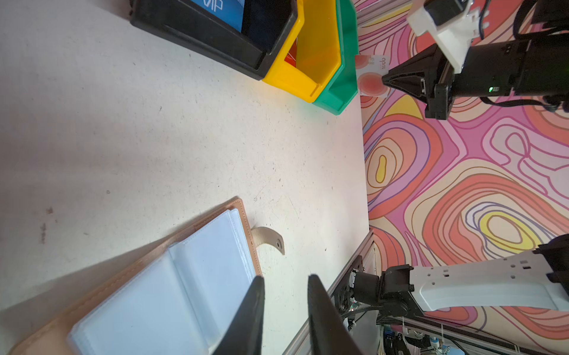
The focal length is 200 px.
Q: quick check: the white card at x=370, y=76 or the surface at x=71, y=278 closer to cam?
A: The surface at x=71, y=278
Q: Determine whether the surface at x=68, y=338 or the surface at x=188, y=318 is closer to the camera.
A: The surface at x=68, y=338
Q: Given 0.2 metres, is the surface at x=139, y=109 nearer the camera than that?
A: Yes
Q: Distance of the surface at x=444, y=287 from the lens? (Unit: meters) Roughly is fine.
A: 0.36 metres
